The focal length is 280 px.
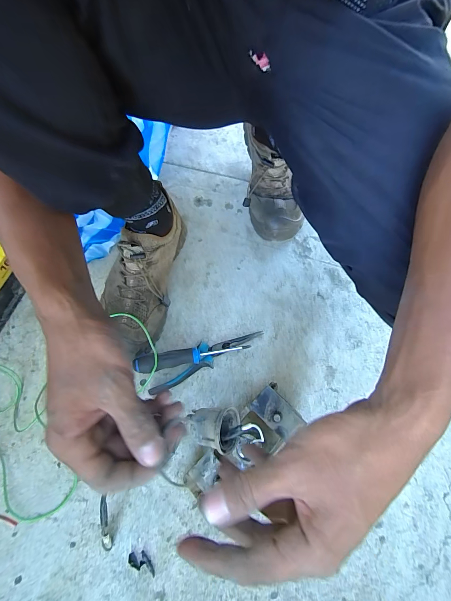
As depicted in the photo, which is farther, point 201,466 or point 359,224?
point 201,466

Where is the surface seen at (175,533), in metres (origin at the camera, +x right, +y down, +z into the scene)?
(-0.064, 0.300, 0.364)

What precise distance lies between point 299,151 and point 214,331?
293mm

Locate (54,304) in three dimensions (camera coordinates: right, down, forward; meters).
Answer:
(-0.136, 0.004, 0.227)

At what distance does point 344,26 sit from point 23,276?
1.135 ft

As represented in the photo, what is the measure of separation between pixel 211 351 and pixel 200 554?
273mm

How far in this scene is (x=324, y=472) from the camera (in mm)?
166

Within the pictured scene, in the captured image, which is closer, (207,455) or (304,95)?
(304,95)

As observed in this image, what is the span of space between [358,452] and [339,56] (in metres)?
0.32

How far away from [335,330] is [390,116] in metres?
0.32

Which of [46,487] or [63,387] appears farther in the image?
[46,487]

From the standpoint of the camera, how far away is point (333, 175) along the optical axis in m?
0.27

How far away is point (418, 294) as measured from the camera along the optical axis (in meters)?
0.20

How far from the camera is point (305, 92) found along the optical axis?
10.50 inches

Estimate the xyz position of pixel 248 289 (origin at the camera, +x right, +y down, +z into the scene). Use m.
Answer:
(0.042, -0.020, 0.517)

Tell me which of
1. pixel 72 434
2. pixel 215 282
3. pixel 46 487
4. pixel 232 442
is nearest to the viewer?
pixel 72 434

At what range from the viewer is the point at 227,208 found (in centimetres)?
54.9

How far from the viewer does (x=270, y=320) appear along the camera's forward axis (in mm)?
489

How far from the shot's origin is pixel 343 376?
0.45m

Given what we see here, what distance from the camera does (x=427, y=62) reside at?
10.23 inches

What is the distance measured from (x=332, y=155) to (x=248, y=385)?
328 mm

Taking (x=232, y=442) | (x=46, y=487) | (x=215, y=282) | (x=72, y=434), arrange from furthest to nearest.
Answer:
1. (x=215, y=282)
2. (x=46, y=487)
3. (x=232, y=442)
4. (x=72, y=434)

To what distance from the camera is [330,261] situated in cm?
54.0
